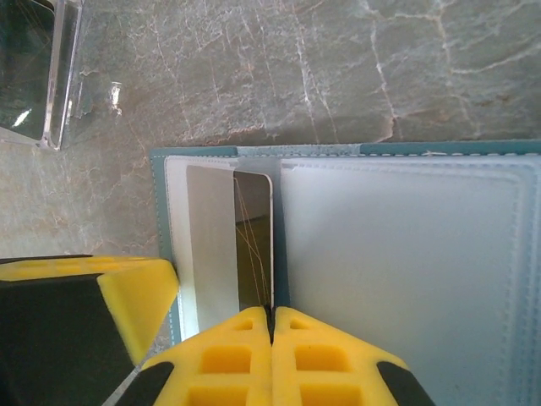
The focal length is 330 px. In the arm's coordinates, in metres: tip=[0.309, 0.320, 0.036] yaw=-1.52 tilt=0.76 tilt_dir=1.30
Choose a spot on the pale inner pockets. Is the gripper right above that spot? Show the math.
Pale inner pockets: at (406, 279)
Where the gripper would land: (299, 308)
Gap right in the picture ≈ 0.031 m
Gap up in the picture ≈ 0.020 m
Picture right, in the arm's axes = (cos(yaw), sin(yaw)) = (cos(-1.52), sin(-1.52)) = (0.051, -0.999)
Picture up, in the arm's axes = (-sin(yaw), cos(yaw)) = (0.999, 0.051)
Move = gap right × picture right + gap up × picture up = 0.031 × (0.051, -0.999) + 0.020 × (0.999, 0.051) = (0.022, -0.030) m
New position = tip + move = (0.309, 0.320) + (0.022, -0.030) = (0.331, 0.290) m
Distance to move = √(0.022² + (-0.030)²) = 0.037 m
Lined up (within 0.02 m)? 0.037 ≥ 0.02, so no
